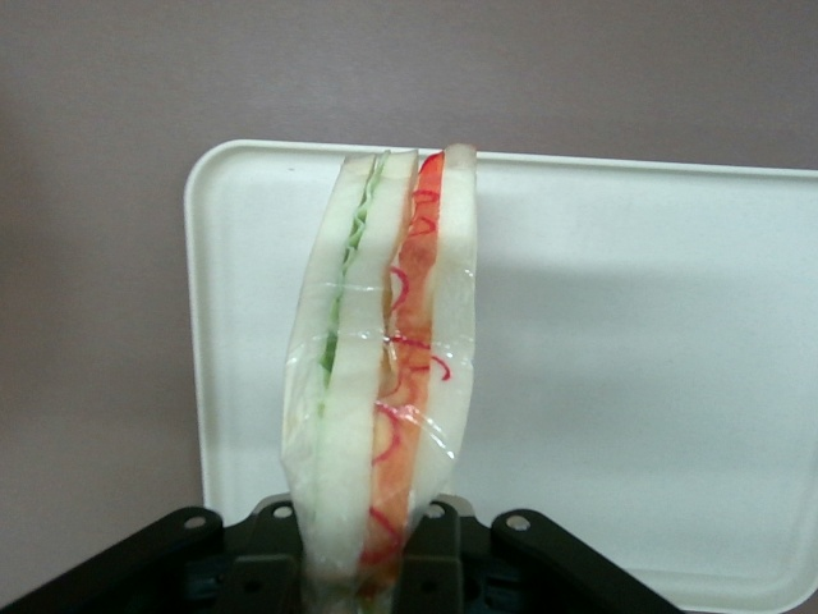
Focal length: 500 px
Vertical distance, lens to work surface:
27.0 centimetres.
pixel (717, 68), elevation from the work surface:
0.0 centimetres.
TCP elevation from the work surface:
12.6 centimetres.
